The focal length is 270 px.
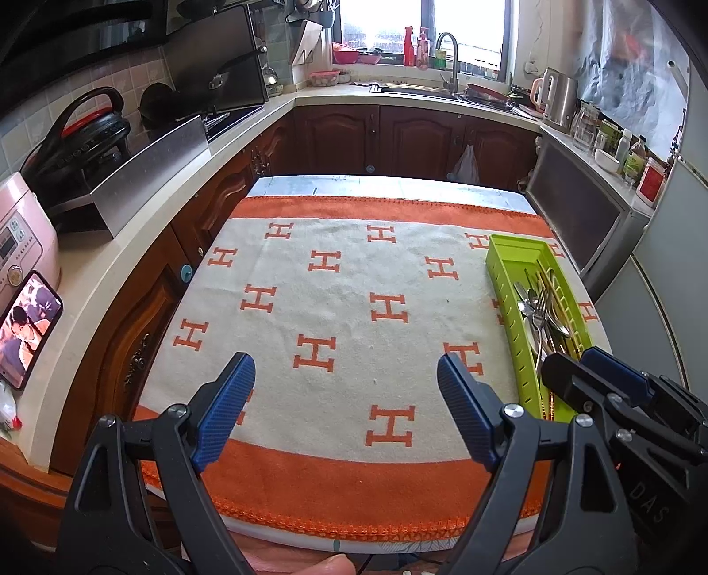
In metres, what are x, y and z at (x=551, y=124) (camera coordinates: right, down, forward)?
(0.957, -0.719, 0.845)

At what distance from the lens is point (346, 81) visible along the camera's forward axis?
1.200 meters

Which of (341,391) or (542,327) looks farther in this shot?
(542,327)

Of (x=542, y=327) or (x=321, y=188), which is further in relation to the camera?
(x=321, y=188)

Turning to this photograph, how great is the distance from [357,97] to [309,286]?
2.979 feet

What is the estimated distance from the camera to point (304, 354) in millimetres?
304

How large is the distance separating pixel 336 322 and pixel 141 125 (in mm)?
1093

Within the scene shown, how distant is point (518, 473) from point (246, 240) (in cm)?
47.1

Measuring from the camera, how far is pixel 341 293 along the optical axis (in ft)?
1.195

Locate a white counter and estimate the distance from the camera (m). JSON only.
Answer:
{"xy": [146, 212], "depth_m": 0.361}

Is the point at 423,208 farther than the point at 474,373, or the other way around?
the point at 423,208

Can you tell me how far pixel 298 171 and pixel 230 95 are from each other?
1.538ft

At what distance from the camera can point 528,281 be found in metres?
0.367

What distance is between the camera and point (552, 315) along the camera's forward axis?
309 millimetres

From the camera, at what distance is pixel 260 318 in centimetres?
33.8

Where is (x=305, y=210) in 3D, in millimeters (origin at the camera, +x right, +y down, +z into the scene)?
(-77, -127, 499)

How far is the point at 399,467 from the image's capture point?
214 millimetres

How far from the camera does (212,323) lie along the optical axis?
0.332 meters
